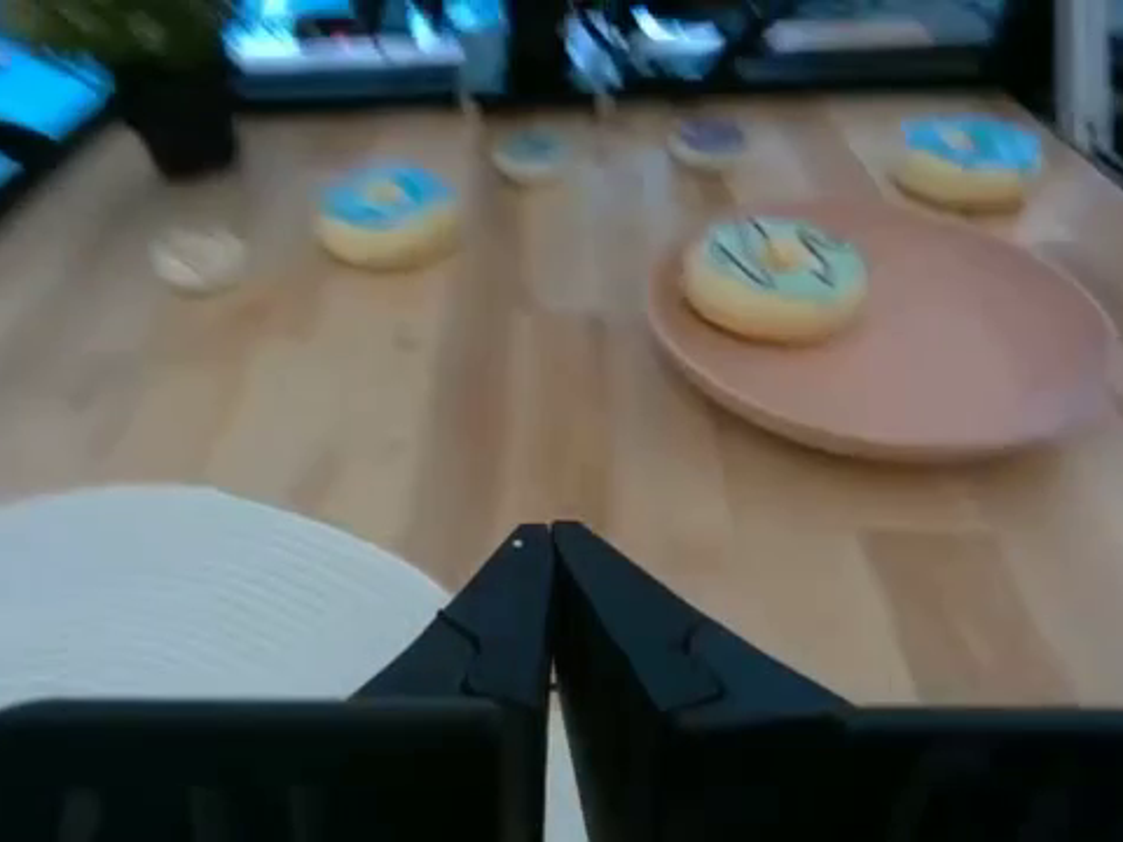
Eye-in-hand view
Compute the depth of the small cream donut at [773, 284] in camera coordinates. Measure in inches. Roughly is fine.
13 in
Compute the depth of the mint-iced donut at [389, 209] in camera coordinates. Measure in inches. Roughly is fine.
17 in
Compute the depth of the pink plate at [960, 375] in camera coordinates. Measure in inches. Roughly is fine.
13 in
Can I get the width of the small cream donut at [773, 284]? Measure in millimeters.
81 mm
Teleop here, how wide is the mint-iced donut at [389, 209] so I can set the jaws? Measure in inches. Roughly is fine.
3 in
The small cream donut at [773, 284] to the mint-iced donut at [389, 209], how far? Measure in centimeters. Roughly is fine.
22 cm
